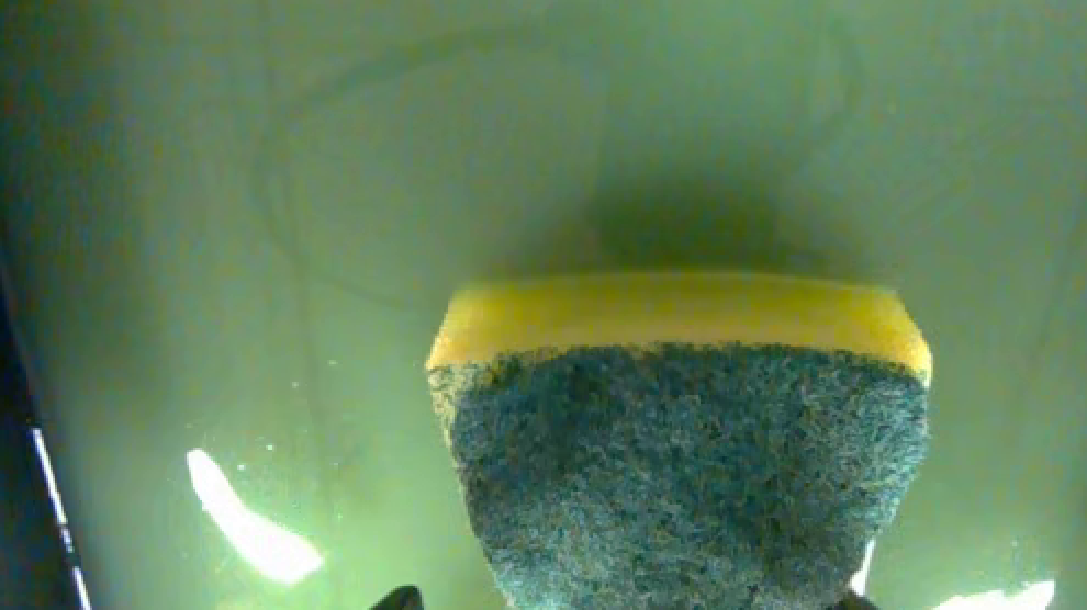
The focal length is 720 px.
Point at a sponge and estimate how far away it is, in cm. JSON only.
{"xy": [679, 411], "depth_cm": 7.6}
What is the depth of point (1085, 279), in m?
0.088
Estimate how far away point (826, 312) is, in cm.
8.3
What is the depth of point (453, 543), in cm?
11.2
